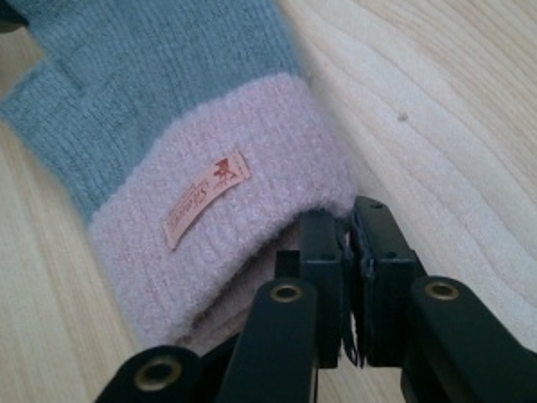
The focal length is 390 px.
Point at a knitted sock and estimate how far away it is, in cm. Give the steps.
Position in the image: (164, 87)
Endpoints: (69, 188), (291, 51)
Span in pixels = √((291 − 69)² + (188 − 51)²) = 261 px
Physical span ≈ 9.5 cm
Depth = focal length × physical span ÷ span in pixels = 390 × 9.5 ÷ 261 = 14.2 cm
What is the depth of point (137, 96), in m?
0.147
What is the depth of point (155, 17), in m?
0.163
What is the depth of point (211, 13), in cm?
16.6
